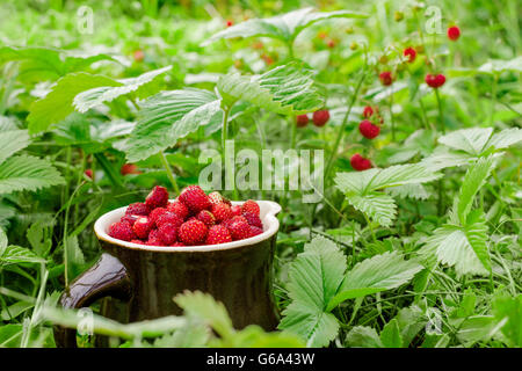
If I'm looking through this camera, how far away is the ripe strawberry at pixel [195, 198], in centimetres? No need to be exact. Leave out the unit.
40
What's the length of the vector from the green leaf at pixel [281, 24] to the pile of strawberries at pixel [187, 219], in centimetres? No need to be exact. Leave out the unit.
21
Compute the depth of the green leaf at pixel [281, 24] in camera coordinates. [centimetres] No need to be exact. Leave out the unit.
56
Is the ceramic mug at pixel [178, 273] nearer the camera than the thin plant stem at pixel [342, 128], or is it the reverse?
ceramic mug
Answer this for the image: the pile of strawberries closer to the camera than the point at [255, 30]? (yes/no)
Yes.
